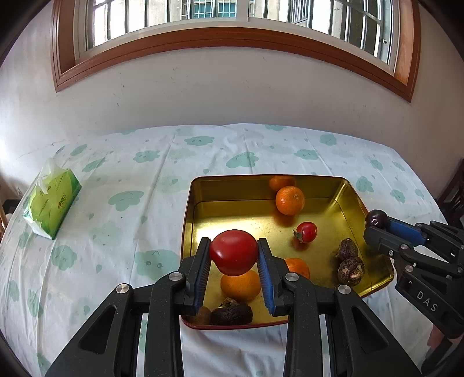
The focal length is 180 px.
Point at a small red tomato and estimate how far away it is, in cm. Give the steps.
Pixel: (306, 232)
Opposite edges: (297, 240), (315, 224)
Apparent size = √((315 - 297)² + (240 - 224)²) = 24 px
True size ≈ 3.0 cm
Distance = focal length × true size / apparent size = 180 × 3.0 / 24 = 22.5 cm
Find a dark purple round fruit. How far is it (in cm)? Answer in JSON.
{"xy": [376, 217], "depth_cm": 12.8}
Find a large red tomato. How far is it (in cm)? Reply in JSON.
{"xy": [233, 252], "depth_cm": 10.0}
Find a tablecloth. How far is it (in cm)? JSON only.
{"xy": [116, 203], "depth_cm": 25.5}
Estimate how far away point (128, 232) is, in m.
0.219
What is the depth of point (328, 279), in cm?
18.4
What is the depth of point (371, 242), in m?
0.127
